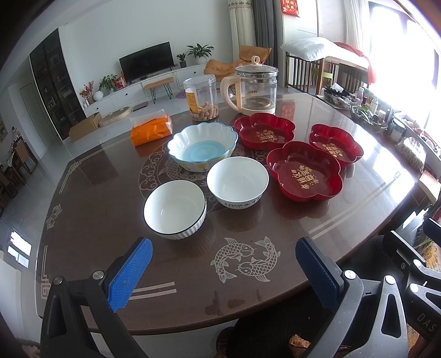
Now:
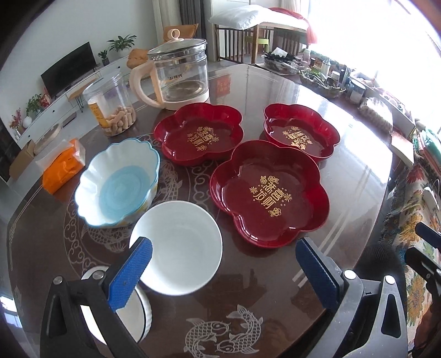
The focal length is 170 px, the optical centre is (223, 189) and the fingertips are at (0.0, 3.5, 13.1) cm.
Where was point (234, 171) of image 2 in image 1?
[283, 157]
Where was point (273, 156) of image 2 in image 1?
[311, 154]
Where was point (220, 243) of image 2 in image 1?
[267, 182]
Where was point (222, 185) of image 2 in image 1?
[273, 163]
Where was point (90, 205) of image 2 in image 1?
[177, 155]
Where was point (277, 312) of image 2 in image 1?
[292, 252]
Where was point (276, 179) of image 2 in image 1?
[310, 169]
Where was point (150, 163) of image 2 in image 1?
[229, 140]
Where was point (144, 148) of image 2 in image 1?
[227, 130]
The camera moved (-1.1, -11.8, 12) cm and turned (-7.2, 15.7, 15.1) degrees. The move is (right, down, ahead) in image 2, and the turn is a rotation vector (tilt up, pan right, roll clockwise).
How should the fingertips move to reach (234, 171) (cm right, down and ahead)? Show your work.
Same point in image 1: (283, 157)
Lens distortion: too large to triangulate
Estimated depth: about 27.2 cm
Right of the camera = (x - centre x) * depth / focal length = (234 - 223) * 27.2 / 170 = 1.8 cm
Down from the camera = (y - centre y) * depth / focal length = (171 - 189) * 27.2 / 170 = -2.9 cm
From the fingertips = (right, down, depth) - fingertips = (1.8, -2.9, 27.2) - (0.0, 3.5, 13.1) = (1.8, -6.4, 14.1) cm
Between the fingers? no
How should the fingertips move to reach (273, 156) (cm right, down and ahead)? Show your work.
Same point in image 1: (311, 154)
Lens distortion: too large to triangulate
Estimated depth: about 28.1 cm
Right of the camera: about 8.7 cm
Down from the camera: about -5.7 cm
From the fingertips = (right, down, depth) - fingertips = (8.7, -5.7, 28.1) - (0.0, 3.5, 13.1) = (8.7, -9.2, 15.0) cm
Between the fingers? no
